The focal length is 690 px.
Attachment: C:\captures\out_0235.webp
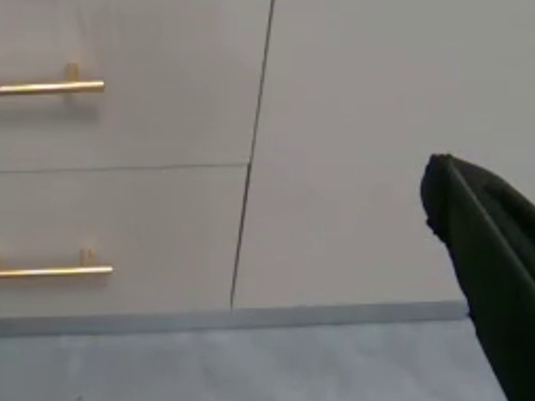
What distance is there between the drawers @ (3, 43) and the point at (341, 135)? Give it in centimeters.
29.0 centimeters
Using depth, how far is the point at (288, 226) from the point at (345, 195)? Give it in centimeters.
6.3 centimeters
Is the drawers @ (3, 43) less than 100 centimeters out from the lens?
yes
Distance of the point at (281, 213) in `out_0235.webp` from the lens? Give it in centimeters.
67.0 centimeters
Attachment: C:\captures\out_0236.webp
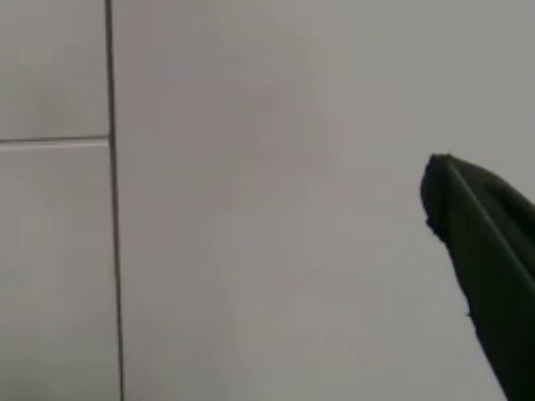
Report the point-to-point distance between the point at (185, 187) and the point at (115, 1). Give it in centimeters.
9.3 centimeters
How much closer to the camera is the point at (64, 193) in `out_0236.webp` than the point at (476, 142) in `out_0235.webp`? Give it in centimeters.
36.8 centimeters
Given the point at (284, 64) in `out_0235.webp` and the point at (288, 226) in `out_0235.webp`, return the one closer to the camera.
the point at (284, 64) in `out_0235.webp`
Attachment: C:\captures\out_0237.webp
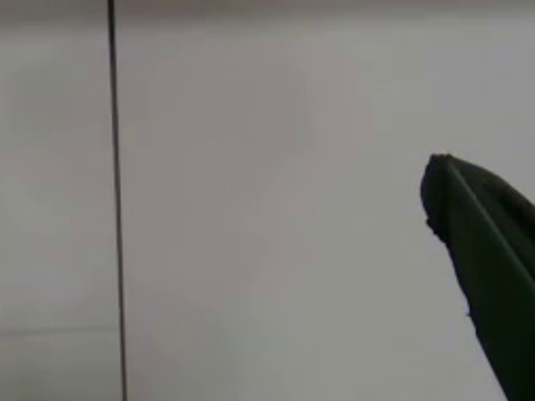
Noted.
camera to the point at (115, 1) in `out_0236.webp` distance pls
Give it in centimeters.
22.1 centimeters
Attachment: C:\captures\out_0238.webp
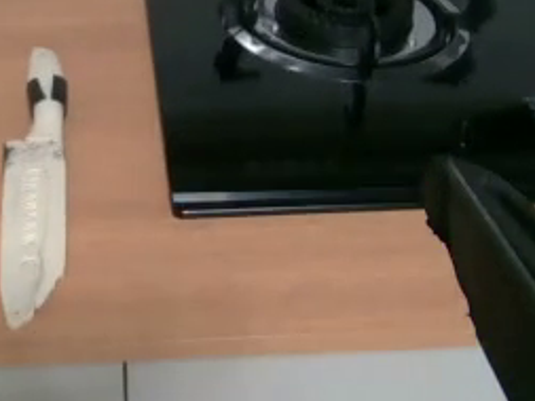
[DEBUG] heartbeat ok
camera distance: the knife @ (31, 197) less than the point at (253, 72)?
yes
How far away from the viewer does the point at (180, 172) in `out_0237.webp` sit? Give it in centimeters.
28.8 centimeters
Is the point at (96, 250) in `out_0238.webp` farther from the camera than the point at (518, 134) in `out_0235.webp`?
no
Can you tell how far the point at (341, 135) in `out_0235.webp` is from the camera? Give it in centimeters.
60.7 centimeters
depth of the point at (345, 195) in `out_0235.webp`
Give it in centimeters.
66.6 centimeters
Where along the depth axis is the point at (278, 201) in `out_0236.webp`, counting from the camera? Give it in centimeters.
30.9 centimeters
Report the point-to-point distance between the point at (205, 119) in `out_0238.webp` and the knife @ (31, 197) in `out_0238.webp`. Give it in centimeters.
13.4 centimeters
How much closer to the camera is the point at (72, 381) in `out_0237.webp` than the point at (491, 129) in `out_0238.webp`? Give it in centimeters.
9.3 centimeters
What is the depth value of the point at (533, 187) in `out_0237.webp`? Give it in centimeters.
33.9 centimeters
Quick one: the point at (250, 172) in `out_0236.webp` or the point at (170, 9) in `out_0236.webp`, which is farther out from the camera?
the point at (250, 172) in `out_0236.webp`
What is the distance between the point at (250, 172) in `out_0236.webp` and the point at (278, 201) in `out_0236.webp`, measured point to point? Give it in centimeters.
2.4 centimeters
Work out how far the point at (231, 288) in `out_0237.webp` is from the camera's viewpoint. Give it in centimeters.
35.8 centimeters
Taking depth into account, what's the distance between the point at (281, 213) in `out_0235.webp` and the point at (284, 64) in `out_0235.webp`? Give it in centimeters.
17.6 centimeters
